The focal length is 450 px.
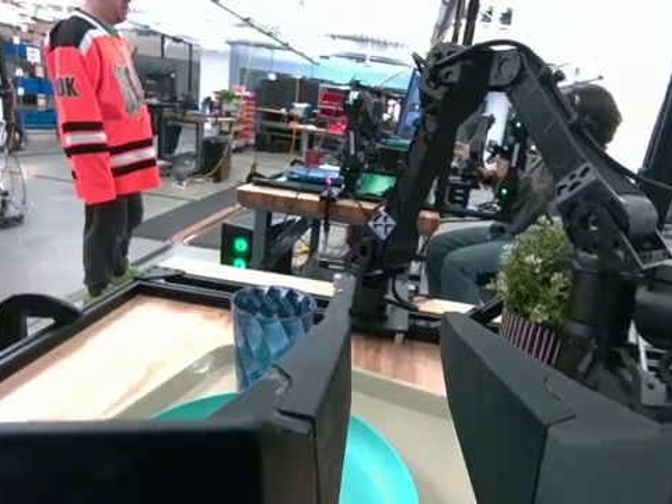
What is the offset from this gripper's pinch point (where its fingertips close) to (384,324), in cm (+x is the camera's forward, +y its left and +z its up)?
(57.7, -5.7, -9.0)

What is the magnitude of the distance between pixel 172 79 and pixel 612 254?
18.260 ft

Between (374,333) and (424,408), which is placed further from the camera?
(374,333)

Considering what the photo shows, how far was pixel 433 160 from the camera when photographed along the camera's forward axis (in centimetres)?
60.8

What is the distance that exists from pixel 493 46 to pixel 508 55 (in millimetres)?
28

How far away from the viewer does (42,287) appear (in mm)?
2587

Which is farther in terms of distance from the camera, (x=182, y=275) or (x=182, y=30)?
(x=182, y=30)

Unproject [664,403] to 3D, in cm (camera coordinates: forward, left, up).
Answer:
(37.6, -28.9, -13.4)

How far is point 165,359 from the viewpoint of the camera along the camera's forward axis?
0.580 metres

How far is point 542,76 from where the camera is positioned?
0.468 metres

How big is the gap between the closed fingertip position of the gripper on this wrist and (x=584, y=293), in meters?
0.386

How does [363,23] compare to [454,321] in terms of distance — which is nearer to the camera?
[454,321]

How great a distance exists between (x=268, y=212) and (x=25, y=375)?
1.379 metres

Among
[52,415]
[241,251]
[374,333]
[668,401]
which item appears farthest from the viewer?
[241,251]

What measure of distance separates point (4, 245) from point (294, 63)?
3410 millimetres

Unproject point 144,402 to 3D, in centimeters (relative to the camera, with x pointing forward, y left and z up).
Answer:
(47.5, 19.5, -15.5)

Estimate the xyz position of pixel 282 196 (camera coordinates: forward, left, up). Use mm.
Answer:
(1733, 200, 208)

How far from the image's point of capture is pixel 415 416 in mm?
515

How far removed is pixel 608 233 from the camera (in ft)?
1.276

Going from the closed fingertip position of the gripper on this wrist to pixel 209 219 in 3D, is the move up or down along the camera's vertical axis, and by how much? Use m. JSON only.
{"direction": "up", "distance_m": 0.311}

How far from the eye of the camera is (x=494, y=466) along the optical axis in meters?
0.074

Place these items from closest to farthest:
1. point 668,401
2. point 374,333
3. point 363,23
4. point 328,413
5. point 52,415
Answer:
point 328,413 < point 668,401 < point 52,415 < point 374,333 < point 363,23

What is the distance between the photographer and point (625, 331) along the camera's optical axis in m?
0.410

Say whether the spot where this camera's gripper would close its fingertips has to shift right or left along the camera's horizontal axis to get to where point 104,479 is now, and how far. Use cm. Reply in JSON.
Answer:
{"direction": "left", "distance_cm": 3.6}

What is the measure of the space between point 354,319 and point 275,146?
4921 millimetres

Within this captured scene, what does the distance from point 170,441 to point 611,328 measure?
0.470m

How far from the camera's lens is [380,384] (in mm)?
538
